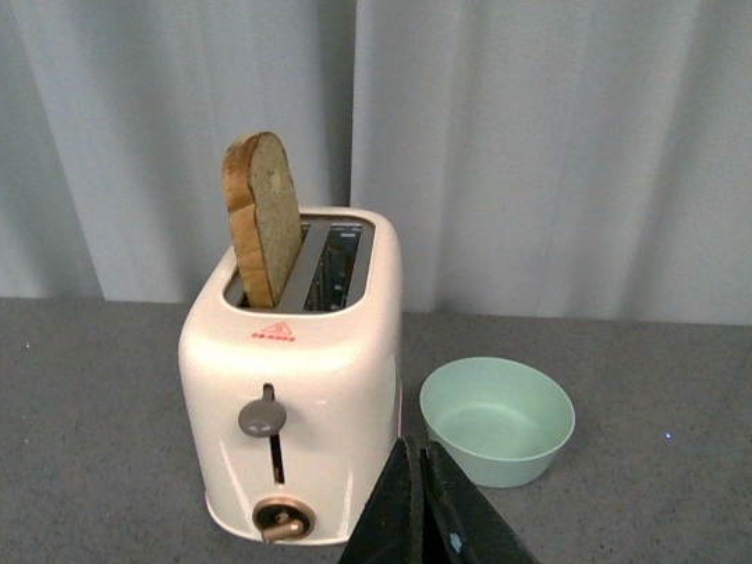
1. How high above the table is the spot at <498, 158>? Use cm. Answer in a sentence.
It's 18.3 cm up.
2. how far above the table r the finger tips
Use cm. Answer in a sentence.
The drop is 24.9 cm.
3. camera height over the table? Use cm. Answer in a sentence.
The camera is at 32.2 cm.
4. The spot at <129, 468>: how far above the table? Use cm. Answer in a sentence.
It's 0.0 cm up.
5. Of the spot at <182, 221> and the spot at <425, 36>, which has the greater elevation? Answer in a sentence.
The spot at <425, 36> is higher.
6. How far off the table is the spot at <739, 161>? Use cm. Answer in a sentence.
Its height is 18.7 cm.
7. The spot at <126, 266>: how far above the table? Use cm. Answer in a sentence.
Its height is 5.1 cm.
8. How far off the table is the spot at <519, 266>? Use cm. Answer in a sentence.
Its height is 6.5 cm.
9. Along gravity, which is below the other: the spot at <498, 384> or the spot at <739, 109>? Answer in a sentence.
The spot at <498, 384> is lower.
